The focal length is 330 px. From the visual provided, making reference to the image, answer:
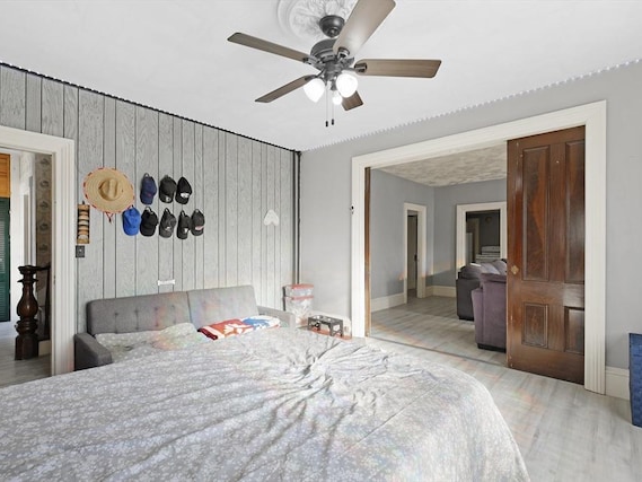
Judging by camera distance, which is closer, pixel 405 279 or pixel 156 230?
pixel 156 230

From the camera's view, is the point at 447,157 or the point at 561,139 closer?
the point at 561,139

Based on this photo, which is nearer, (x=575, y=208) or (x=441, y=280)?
(x=575, y=208)

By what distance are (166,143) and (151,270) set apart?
1.36 metres

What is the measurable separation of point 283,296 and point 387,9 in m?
3.94

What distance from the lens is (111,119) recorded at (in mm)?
3115

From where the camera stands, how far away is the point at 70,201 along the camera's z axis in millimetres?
2852

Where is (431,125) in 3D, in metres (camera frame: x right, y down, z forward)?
(1.23, -1.29, 3.71)

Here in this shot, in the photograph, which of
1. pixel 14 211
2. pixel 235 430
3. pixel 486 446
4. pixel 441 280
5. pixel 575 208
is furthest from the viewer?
pixel 441 280

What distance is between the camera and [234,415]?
127 centimetres

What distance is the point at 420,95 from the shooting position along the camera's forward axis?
123 inches

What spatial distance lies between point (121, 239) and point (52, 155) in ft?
2.97

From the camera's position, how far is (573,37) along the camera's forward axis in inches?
90.5

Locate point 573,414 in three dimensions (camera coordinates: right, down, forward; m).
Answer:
(1.86, 1.28, 2.47)

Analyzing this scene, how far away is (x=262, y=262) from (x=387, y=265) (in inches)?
117

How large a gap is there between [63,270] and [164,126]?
5.61 feet

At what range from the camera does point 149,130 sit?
3376mm

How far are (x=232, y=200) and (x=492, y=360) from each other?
11.5 feet

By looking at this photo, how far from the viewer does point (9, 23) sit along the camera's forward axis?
2.04 m

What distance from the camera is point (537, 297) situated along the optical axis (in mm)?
3210

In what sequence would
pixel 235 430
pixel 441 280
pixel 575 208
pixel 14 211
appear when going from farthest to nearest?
pixel 441 280, pixel 14 211, pixel 575 208, pixel 235 430

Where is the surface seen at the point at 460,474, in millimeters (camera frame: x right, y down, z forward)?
(510, 854, 1219)

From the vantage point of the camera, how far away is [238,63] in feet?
8.31
